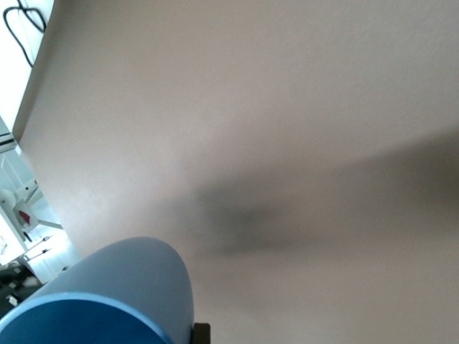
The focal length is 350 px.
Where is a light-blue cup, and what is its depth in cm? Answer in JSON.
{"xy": [106, 315], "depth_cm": 20.5}
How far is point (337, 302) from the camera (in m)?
0.43
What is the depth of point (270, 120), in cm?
38.0
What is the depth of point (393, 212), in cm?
32.9
